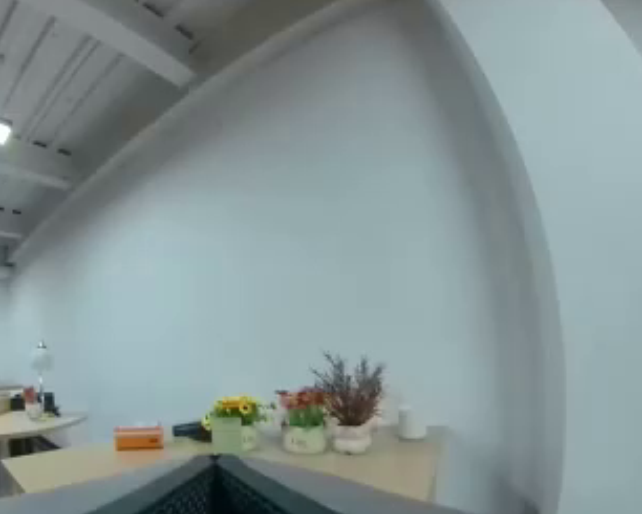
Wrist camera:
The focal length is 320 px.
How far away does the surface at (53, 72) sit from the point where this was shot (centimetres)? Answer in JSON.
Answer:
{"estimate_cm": 150.5}
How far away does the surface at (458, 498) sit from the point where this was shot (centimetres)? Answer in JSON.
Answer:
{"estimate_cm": 92.5}
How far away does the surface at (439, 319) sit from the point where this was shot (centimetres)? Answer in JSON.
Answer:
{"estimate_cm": 109.6}
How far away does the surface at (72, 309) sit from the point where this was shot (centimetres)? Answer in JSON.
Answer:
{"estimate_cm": 209.9}
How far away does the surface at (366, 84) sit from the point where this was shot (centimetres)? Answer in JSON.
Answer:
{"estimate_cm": 134.8}
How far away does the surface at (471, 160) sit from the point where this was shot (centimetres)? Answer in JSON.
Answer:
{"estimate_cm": 114.2}
